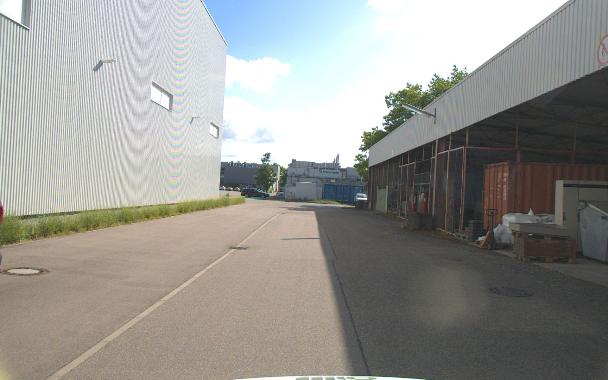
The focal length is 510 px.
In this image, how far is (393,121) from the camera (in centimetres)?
5430

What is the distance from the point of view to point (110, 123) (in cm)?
2205

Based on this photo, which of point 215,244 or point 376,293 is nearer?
point 376,293

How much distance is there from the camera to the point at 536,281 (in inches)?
370

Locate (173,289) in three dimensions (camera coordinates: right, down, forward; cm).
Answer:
(-212, 153, 799)

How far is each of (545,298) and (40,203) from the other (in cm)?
1525

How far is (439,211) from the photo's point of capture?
22522 mm

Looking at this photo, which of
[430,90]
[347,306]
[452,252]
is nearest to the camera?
[347,306]

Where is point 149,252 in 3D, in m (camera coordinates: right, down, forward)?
(-3.71, 1.44, 11.88)

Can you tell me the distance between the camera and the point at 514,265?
1155cm

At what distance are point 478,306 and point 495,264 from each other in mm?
4990

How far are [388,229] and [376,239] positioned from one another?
496 cm

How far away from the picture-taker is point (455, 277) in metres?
9.48

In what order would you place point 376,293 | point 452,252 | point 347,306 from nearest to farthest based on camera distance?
point 347,306 → point 376,293 → point 452,252

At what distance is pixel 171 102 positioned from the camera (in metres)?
31.7

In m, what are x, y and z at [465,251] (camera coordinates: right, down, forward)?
(4.38, 1.72, 14.29)

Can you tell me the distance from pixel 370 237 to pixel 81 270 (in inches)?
432

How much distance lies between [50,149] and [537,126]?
22.2 metres

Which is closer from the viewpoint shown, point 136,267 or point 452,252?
point 136,267

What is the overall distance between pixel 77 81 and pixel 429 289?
15.7 metres

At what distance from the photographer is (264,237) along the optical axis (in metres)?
17.3

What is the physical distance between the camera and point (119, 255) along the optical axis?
430 inches

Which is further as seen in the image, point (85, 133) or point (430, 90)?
point (430, 90)
